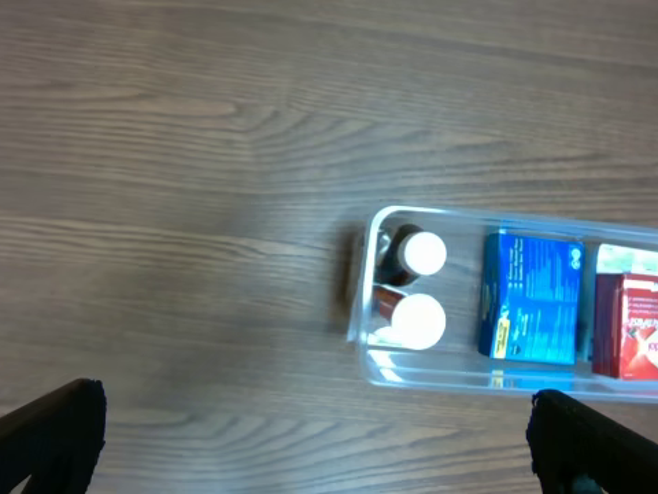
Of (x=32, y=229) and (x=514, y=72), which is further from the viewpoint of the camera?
(x=514, y=72)

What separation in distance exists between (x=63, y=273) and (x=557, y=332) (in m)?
0.439

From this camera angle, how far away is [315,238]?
41.3 centimetres

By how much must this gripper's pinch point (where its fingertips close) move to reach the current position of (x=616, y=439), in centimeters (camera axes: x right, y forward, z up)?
(4.9, -2.4, 0.3)

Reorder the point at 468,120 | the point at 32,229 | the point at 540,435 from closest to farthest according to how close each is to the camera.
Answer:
the point at 540,435 → the point at 32,229 → the point at 468,120

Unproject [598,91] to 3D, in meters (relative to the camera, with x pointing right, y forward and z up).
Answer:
(0.272, 0.456, 0.158)

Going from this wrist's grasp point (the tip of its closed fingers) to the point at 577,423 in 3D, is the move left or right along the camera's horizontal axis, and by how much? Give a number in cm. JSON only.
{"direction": "right", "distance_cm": 4.8}

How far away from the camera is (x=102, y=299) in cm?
38.6

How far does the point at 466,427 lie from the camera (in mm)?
427

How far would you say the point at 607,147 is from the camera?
455 mm

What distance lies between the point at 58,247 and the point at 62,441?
1.179 ft

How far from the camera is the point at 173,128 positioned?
1.308 ft

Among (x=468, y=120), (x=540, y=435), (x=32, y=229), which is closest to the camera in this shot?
(x=540, y=435)

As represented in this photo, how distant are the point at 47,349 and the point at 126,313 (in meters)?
0.074

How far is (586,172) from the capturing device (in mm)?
451

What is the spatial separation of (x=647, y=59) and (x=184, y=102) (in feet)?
1.536

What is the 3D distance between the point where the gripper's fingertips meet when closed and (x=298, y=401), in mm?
330

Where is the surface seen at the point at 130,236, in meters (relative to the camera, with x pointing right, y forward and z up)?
(-0.177, 0.391, 0.009)

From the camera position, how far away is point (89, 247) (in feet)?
1.266

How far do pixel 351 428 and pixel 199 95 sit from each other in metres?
0.337

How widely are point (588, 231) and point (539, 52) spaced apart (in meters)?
0.198

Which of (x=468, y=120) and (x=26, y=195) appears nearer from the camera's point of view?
(x=26, y=195)

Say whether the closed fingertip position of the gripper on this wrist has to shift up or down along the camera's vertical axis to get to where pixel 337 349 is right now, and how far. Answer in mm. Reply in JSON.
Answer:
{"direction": "down", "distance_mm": 60}

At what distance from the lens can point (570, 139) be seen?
0.450 m

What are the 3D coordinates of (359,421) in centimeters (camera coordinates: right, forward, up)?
(2.8, 41.3, -16.2)

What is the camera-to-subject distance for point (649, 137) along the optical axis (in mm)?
462

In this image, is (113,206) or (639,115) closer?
(113,206)
